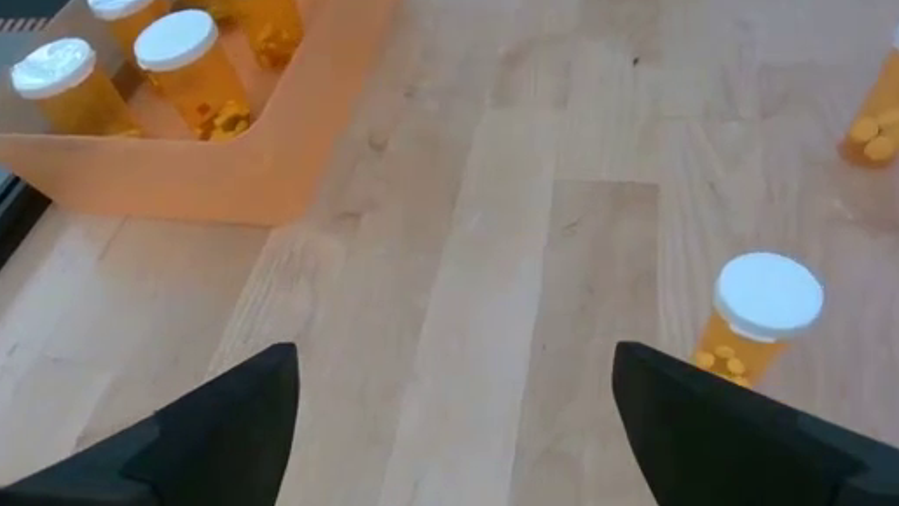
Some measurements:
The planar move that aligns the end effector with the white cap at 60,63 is 7.9 inches to the left and 2.3 inches up.
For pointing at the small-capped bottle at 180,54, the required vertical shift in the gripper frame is up.
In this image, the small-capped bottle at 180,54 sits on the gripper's left.
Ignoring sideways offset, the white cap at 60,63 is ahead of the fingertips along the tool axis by 9.0 inches.
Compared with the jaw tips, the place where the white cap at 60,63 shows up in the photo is higher.
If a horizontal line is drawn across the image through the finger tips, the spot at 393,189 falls above it.
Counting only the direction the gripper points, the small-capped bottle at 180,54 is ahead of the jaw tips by 8.3 inches.
